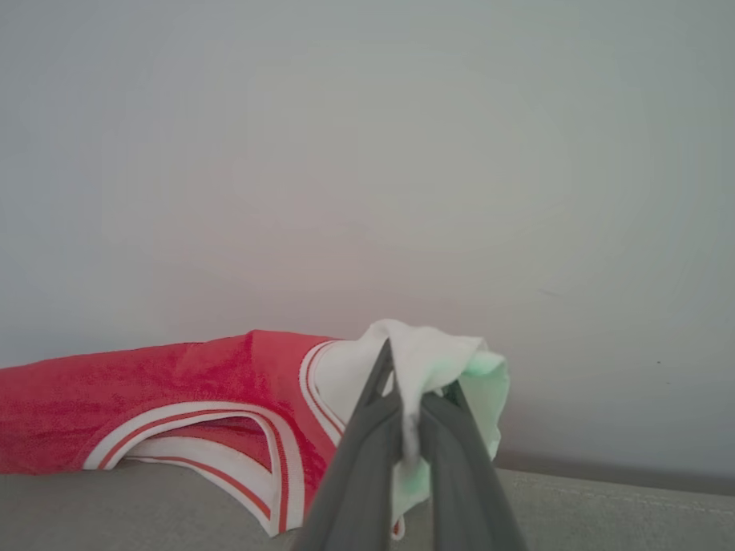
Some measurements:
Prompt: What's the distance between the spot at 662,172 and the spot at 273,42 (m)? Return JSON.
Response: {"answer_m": 0.209}

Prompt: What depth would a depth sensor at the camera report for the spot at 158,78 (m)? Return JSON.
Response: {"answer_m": 0.226}

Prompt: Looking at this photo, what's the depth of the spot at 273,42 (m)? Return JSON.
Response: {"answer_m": 0.198}

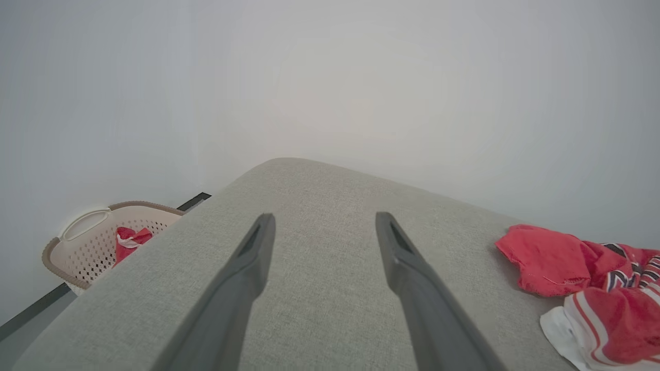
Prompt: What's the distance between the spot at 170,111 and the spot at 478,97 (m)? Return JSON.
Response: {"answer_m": 0.766}

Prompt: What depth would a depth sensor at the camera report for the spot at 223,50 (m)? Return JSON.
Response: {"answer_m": 0.640}

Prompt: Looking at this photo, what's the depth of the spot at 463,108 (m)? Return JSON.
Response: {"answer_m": 0.547}

